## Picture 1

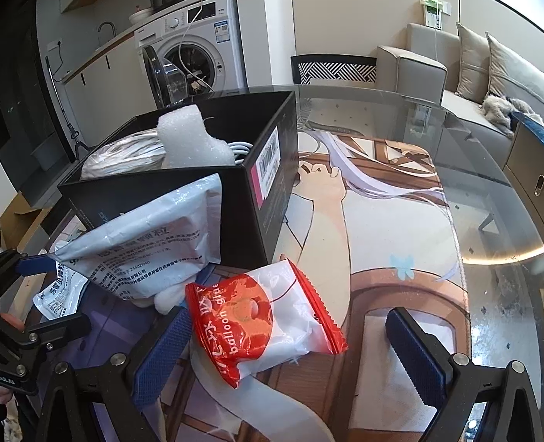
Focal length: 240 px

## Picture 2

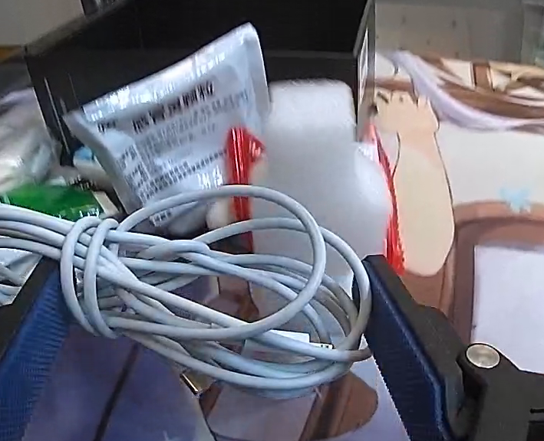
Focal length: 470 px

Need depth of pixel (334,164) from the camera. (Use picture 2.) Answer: 5.8 in.
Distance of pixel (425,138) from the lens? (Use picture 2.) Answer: 10.3 in.
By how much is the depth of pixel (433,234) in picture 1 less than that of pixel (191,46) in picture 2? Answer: 6.7 in.
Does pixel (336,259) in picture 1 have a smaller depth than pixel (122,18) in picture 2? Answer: Yes.
